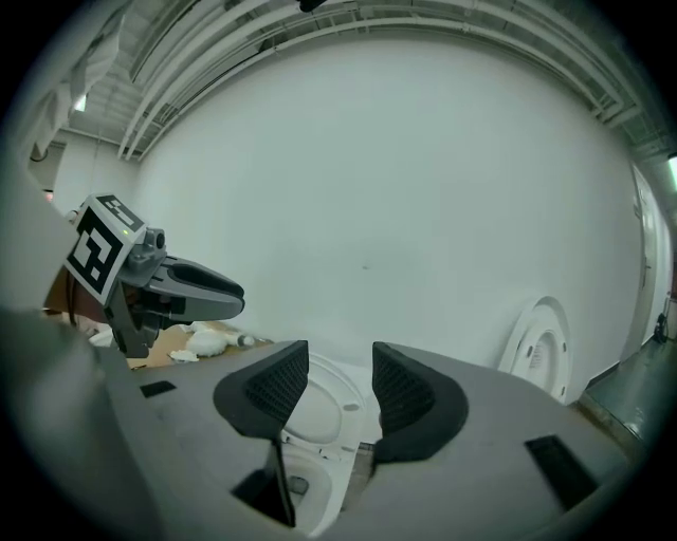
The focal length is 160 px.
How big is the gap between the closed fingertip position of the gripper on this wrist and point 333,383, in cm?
38.8

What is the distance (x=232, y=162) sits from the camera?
740 mm

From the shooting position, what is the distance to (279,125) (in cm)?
64.7

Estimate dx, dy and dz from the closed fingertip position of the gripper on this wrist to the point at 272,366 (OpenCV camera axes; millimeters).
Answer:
(-28, -1, -35)

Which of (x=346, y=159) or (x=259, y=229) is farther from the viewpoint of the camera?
(x=259, y=229)

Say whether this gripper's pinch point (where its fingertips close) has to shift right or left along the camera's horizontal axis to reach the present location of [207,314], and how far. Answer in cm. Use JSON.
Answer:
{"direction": "left", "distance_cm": 12.1}

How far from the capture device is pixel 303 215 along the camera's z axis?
0.64 meters

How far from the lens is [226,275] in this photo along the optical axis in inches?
30.20

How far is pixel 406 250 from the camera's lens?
54.4cm

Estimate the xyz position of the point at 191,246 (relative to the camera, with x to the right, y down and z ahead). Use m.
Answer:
(-1.020, -0.138, 0.867)

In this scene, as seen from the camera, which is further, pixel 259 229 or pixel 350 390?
pixel 259 229

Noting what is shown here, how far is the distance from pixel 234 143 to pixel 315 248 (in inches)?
35.36

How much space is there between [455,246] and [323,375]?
0.60m

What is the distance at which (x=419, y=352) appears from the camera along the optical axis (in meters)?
0.07

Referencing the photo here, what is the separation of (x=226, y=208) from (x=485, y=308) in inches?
51.44

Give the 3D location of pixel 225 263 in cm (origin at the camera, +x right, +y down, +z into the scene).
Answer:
(-62.4, -1.7, 76.8)

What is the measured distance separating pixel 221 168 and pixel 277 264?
0.76m

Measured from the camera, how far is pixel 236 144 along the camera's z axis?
0.73 m

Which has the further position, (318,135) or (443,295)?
(318,135)

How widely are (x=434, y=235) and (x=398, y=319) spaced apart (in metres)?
0.34

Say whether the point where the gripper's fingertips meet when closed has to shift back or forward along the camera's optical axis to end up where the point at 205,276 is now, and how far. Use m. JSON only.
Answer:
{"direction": "forward", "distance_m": 0.067}

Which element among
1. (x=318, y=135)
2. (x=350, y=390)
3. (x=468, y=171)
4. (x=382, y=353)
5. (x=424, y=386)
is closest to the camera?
(x=424, y=386)

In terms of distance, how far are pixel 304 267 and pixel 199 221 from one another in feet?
2.82

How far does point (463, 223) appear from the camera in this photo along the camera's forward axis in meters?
0.49

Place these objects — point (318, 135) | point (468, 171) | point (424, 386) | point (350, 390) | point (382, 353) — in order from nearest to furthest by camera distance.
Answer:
point (424, 386) → point (382, 353) → point (350, 390) → point (468, 171) → point (318, 135)

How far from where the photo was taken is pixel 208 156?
0.81 m

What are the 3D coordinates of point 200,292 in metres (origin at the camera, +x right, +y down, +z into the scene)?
(-0.134, 0.025, 0.125)
